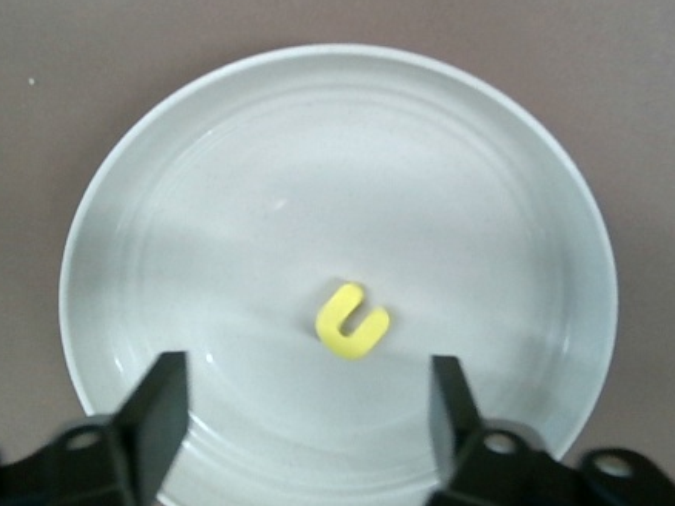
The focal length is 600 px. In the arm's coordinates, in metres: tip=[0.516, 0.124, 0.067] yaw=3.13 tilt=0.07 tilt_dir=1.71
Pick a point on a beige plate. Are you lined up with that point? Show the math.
Beige plate: pixel (304, 411)
Spot straight below the gripper: (320, 287)
Offset right in the image: about -0.007 m
Offset up in the image: about -0.053 m
Image right, in the arm's axes = (cos(yaw), sin(yaw)) = (cos(3.13), sin(3.13)) = (-1.000, 0.012)
Image up, in the arm's axes = (-sin(yaw), cos(yaw)) = (-0.012, -1.000)
Move = offset right * image right + offset up * image up = -0.007 * (-1.000, 0.012) + (-0.053) * (-0.012, -1.000) = (0.008, 0.053) m
New position = tip + move = (0.516, 0.124) + (0.008, 0.053) = (0.524, 0.177) m
Length of the move = sqrt(0.008^2 + 0.053^2) = 0.054 m
Lined up (within 0.02 m)? 0.054 >= 0.02, so no
